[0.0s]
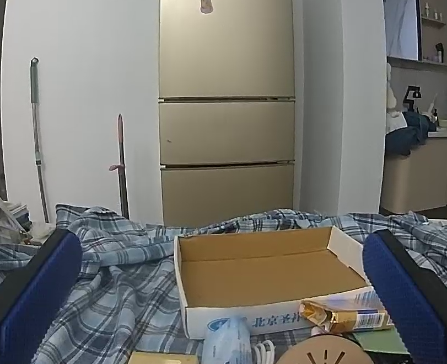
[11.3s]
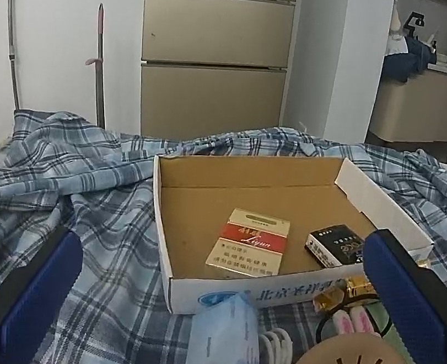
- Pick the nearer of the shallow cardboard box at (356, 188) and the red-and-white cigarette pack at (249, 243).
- the red-and-white cigarette pack
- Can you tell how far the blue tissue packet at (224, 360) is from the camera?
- 17.3 centimeters
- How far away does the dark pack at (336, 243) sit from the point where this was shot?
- 29.4 centimeters
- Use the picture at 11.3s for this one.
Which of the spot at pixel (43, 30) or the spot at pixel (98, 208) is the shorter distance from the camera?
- the spot at pixel (98, 208)
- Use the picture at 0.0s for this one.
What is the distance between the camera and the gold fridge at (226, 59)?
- 119.3 centimeters
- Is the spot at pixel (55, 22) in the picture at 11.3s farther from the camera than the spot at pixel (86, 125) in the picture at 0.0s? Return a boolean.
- false
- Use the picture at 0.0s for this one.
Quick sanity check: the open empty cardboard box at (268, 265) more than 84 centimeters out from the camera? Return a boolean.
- false
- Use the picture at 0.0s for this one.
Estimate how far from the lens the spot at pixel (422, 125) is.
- 141.2 centimeters
